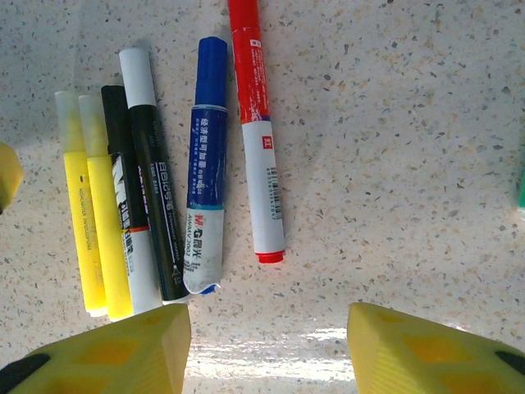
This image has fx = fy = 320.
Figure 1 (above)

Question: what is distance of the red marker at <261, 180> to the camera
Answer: 15.5 cm

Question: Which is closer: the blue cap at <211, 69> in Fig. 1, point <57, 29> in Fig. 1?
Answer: the blue cap at <211, 69> in Fig. 1

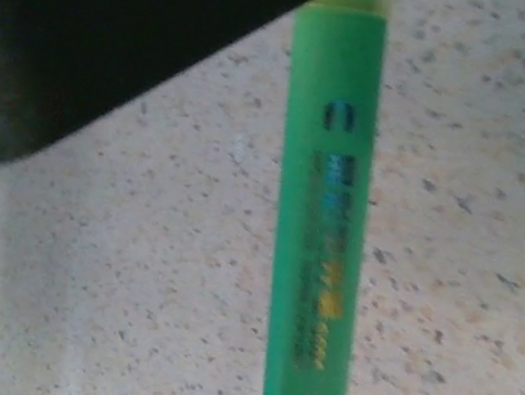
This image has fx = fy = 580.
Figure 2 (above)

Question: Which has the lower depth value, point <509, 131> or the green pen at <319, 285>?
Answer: the green pen at <319, 285>

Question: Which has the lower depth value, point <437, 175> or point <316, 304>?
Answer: point <316, 304>

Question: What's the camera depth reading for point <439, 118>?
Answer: 15.6 cm

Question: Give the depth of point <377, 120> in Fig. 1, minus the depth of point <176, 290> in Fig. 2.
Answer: -9.5 cm

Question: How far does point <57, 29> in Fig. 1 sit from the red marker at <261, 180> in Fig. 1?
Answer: 16.5 cm

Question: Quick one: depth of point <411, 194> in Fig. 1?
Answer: 15.1 cm

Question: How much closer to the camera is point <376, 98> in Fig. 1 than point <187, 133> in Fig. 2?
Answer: 8.7 cm

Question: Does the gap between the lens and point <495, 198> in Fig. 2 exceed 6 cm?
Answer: yes

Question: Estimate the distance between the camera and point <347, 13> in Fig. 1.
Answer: 15.3 cm

